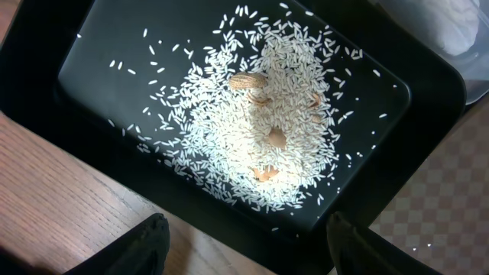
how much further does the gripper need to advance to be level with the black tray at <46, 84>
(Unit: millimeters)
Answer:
120
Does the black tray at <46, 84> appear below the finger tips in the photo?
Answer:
no
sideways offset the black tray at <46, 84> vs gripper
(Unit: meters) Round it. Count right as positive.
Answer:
-0.16
